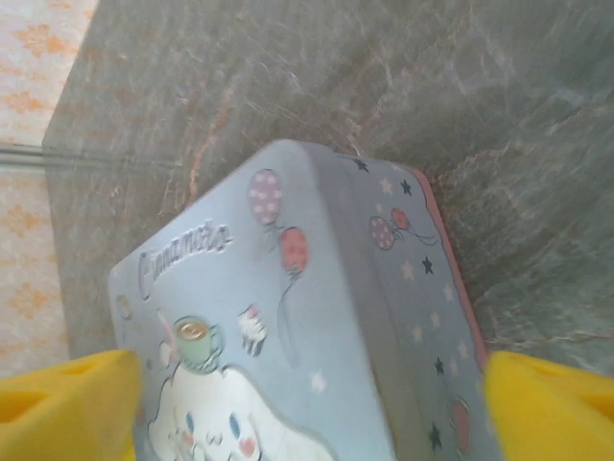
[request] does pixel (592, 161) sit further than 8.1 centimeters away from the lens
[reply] yes
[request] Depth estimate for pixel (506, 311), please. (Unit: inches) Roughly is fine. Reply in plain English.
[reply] Along the camera's viewing axis, pixel (506, 311) is 5 inches out.
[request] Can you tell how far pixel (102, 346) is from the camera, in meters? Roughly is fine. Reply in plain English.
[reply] From the viewpoint of this photo, pixel (102, 346) is 0.46 meters away.
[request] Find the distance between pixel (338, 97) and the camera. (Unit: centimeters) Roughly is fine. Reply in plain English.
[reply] The camera is separated from pixel (338, 97) by 19 centimeters.
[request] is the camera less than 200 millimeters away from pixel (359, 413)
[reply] yes
